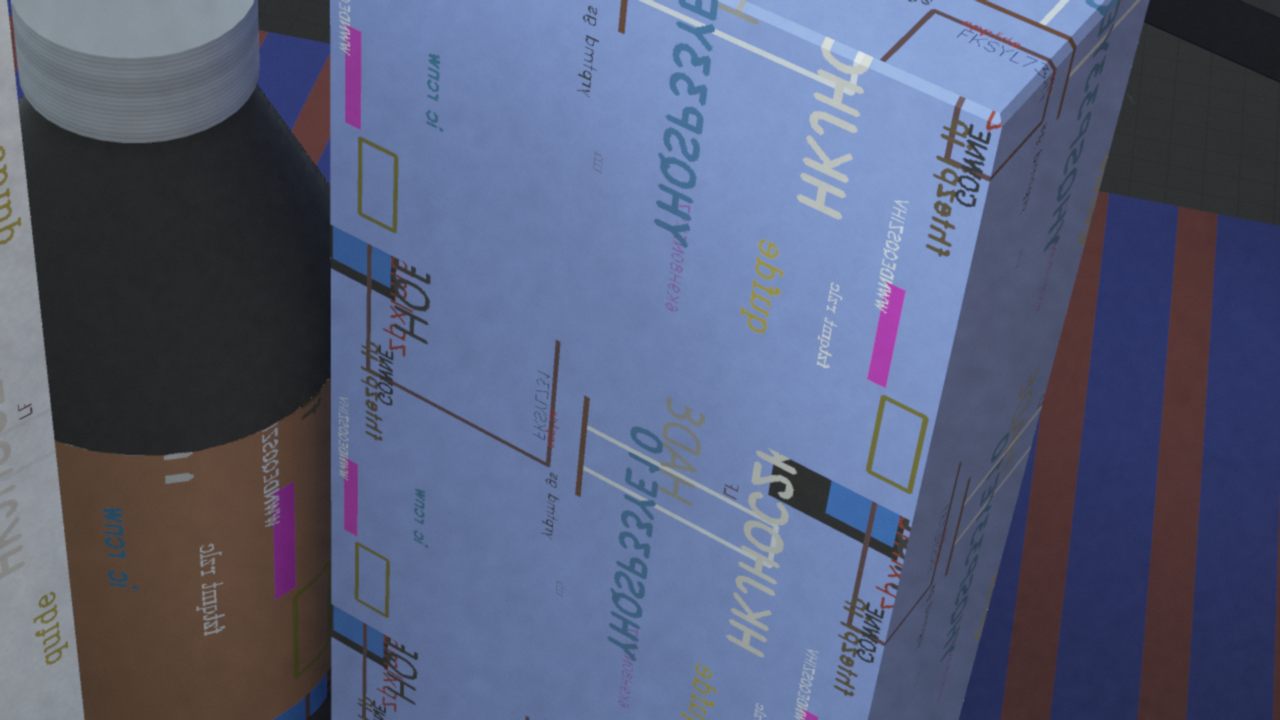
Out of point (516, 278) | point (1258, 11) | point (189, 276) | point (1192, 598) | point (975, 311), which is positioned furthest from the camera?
point (1192, 598)

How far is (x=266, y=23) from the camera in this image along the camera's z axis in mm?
1707

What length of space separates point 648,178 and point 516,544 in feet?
0.229

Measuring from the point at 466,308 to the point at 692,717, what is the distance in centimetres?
6.3

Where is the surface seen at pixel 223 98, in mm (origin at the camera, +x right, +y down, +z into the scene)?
(-51, -32, 318)

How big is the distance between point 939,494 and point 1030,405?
0.087 feet

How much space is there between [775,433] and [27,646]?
0.088m

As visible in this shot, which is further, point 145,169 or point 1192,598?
point 1192,598

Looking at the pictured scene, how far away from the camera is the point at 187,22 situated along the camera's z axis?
313 millimetres

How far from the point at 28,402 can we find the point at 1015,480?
12.5 centimetres

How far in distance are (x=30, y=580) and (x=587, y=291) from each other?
7.0 cm

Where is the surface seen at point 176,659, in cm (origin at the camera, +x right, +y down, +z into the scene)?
(-6.6, 4.2, 36.6)

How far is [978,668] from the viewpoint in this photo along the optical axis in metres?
0.430

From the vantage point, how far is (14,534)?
27.9cm

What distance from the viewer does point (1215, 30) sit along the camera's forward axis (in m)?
0.399

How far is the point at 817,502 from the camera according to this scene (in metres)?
0.295

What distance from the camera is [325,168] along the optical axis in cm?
51.0

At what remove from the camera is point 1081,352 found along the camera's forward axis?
0.489 m

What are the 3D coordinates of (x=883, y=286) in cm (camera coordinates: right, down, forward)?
(2.6, -0.8, 27.0)

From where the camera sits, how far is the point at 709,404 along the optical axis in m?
0.296

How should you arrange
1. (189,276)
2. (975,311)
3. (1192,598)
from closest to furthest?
(975,311), (189,276), (1192,598)

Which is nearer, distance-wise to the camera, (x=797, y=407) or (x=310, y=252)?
(x=797, y=407)
